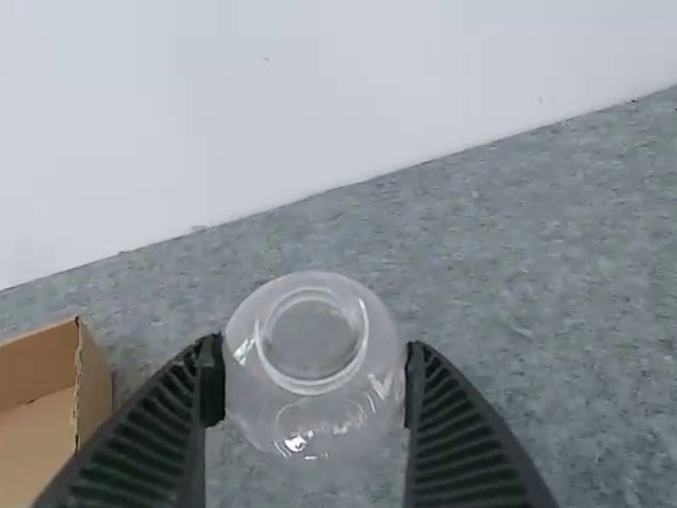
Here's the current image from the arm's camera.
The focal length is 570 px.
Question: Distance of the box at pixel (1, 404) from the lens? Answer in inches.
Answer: 15.0 in from the camera.

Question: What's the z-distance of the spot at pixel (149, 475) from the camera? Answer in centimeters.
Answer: I'd estimate 8.8 cm.

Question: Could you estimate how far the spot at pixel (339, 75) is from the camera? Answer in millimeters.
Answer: Its depth is about 474 mm.

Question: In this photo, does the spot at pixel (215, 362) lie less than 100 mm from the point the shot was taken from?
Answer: no

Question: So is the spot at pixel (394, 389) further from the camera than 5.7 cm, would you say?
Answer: yes

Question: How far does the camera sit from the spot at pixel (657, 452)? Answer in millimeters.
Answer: The camera is 286 mm from the spot at pixel (657, 452).

